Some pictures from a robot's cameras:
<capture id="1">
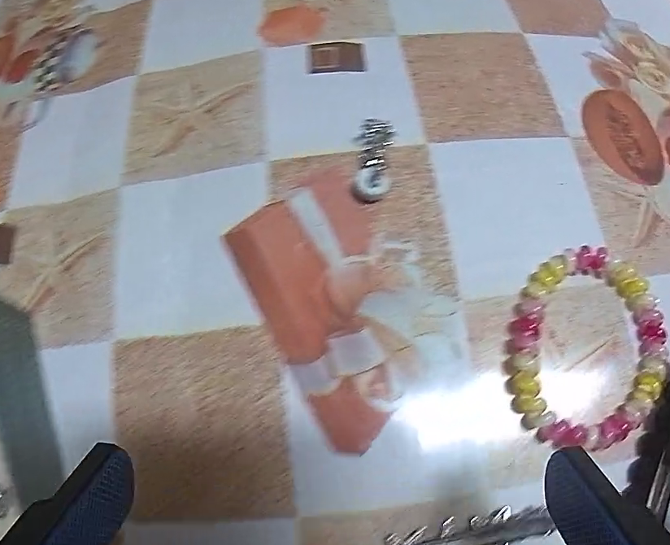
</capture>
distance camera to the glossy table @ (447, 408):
0.160 m
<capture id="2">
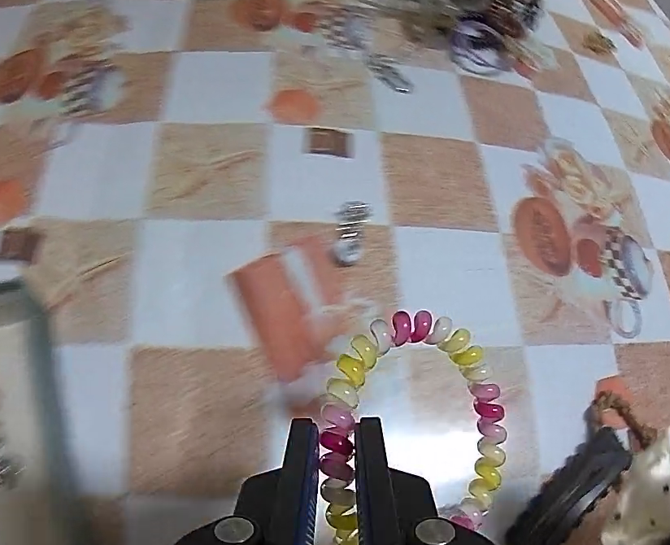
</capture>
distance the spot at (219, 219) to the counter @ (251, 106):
0.081 m
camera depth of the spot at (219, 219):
0.247 m
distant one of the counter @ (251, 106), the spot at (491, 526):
the counter @ (251, 106)
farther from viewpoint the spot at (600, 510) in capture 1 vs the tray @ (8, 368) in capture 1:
the tray @ (8, 368) in capture 1
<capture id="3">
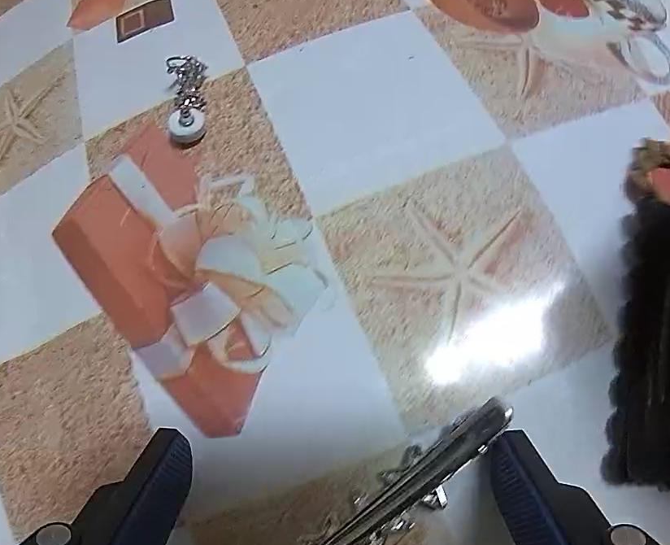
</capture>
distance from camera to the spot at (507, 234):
0.136 m
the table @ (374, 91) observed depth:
0.156 m
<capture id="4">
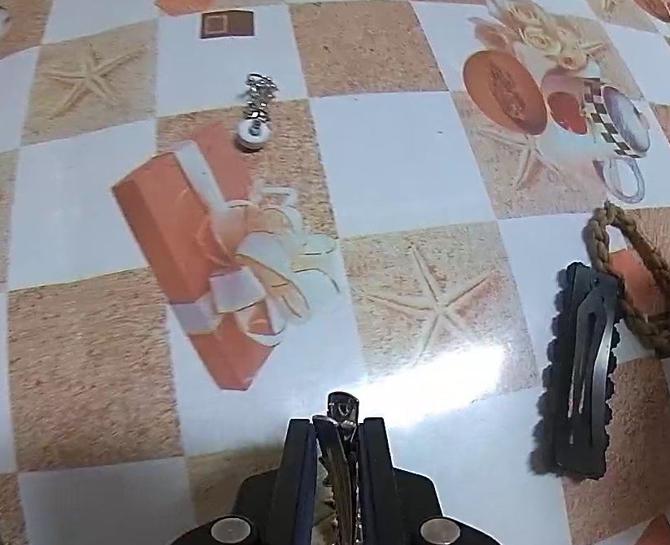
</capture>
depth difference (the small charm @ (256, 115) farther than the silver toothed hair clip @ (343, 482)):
0.075 m
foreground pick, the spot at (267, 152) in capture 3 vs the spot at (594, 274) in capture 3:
the spot at (594, 274) in capture 3
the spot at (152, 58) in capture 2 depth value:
0.291 m
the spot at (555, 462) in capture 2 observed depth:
0.219 m
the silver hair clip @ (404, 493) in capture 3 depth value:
0.114 m
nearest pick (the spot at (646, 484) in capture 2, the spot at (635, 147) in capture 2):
the spot at (646, 484) in capture 2
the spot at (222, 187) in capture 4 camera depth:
0.185 m
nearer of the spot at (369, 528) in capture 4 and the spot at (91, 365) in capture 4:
the spot at (369, 528) in capture 4
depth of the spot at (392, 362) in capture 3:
0.128 m
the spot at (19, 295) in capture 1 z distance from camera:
0.182 m
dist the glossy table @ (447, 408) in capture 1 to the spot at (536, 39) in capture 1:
0.185 m
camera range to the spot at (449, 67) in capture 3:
0.157 m
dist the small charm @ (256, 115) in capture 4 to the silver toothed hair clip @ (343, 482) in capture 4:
0.142 m
